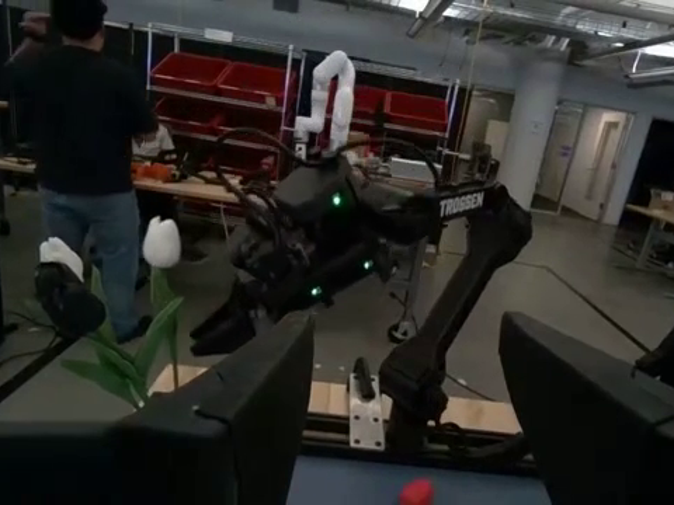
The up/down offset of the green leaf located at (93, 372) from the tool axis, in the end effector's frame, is 17.0 centimetres down.
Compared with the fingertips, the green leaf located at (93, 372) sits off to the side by 25.0 centimetres to the left.
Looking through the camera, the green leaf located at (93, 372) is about 38.7 centimetres away.
